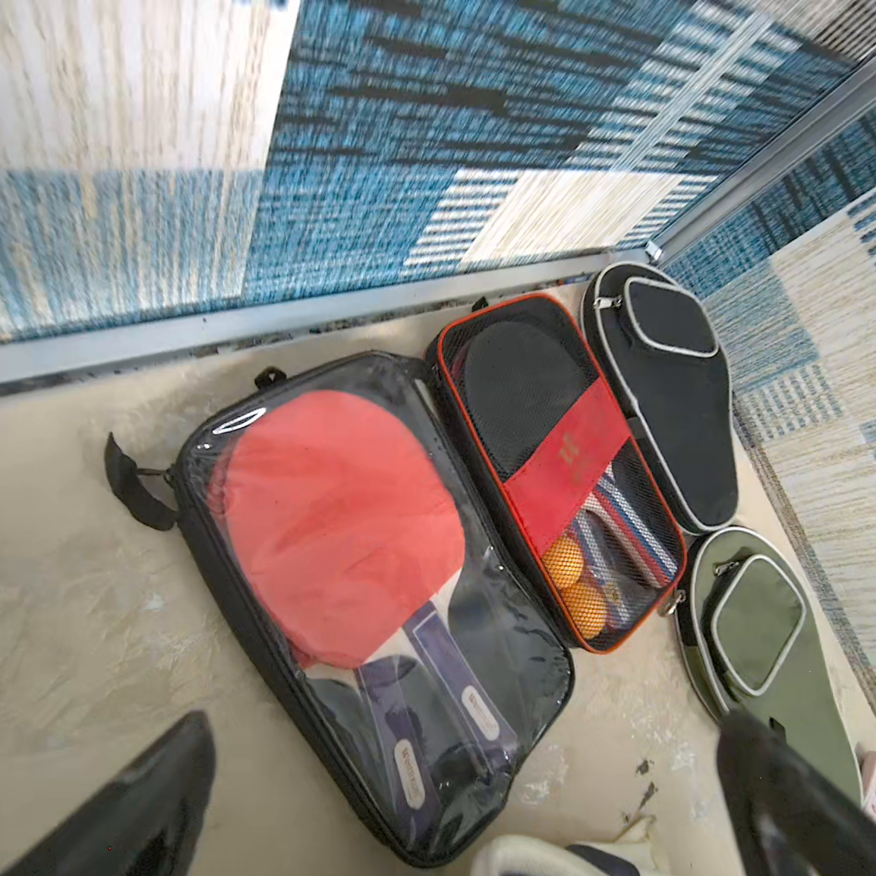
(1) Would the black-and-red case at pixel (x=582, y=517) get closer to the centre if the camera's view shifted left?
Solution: No
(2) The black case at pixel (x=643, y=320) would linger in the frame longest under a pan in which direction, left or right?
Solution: Right
